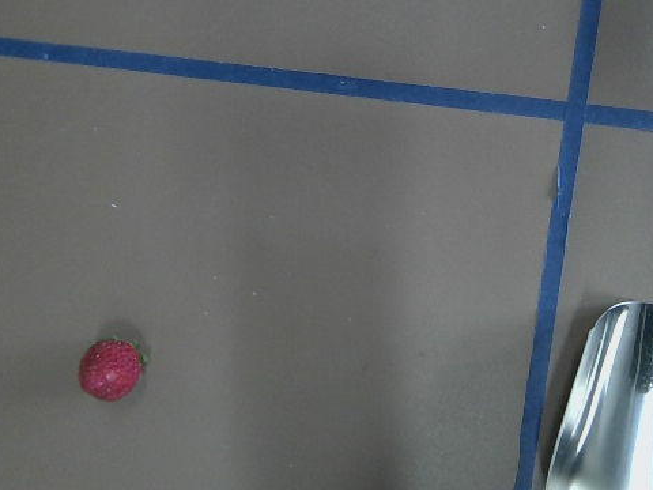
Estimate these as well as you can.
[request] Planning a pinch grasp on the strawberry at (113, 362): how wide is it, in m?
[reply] 0.030 m
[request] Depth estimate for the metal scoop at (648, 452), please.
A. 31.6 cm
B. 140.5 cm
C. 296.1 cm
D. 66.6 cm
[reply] A
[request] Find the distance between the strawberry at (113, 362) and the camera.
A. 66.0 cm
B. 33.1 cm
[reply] B
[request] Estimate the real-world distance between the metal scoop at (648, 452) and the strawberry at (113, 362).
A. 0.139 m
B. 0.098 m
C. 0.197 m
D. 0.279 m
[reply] D
